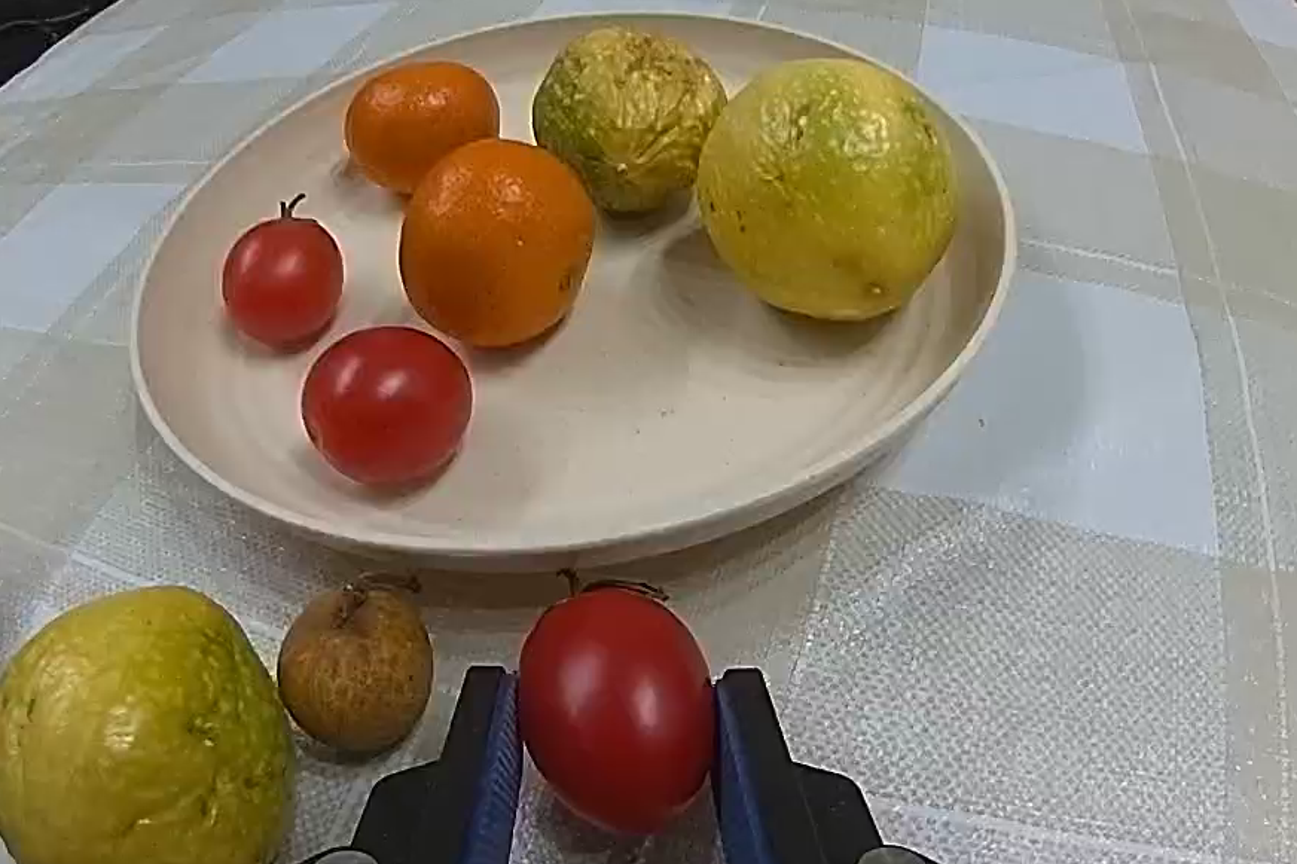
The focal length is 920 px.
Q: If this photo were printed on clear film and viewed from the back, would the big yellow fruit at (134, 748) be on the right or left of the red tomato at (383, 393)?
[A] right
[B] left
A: [A]
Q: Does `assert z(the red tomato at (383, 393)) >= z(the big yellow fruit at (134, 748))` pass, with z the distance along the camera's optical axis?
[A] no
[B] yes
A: [B]
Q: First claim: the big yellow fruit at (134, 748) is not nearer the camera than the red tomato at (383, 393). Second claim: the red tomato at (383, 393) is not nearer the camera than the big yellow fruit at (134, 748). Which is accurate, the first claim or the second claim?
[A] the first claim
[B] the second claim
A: [B]
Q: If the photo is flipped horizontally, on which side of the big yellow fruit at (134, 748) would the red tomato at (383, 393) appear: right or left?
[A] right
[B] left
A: [B]
